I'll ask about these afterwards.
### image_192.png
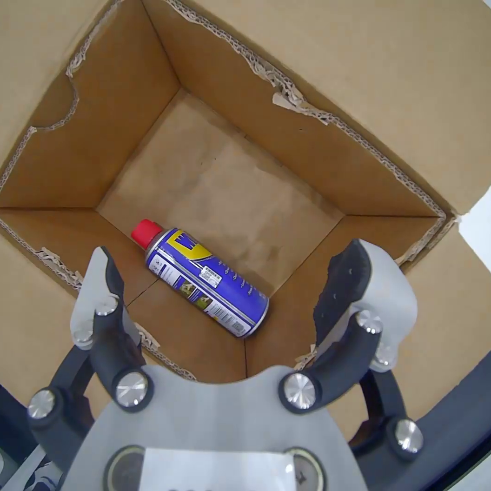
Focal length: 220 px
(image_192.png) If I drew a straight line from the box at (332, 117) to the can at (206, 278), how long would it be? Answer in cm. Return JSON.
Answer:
{"estimate_cm": 20.2}
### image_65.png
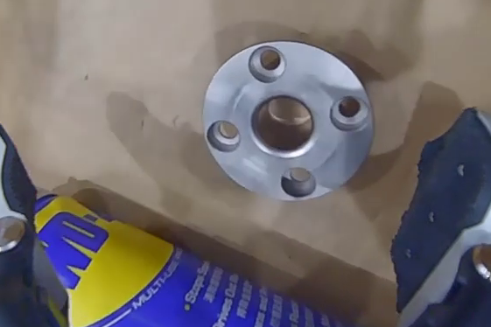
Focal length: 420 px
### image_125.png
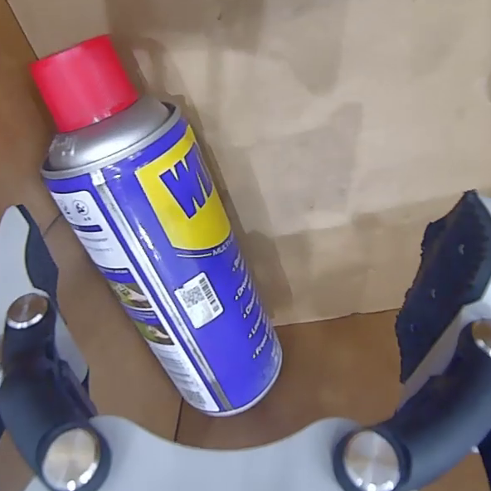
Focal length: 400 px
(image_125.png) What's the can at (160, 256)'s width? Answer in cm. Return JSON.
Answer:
{"estimate_cm": 5.9}
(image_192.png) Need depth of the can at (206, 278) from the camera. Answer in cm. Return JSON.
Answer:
{"estimate_cm": 26.5}
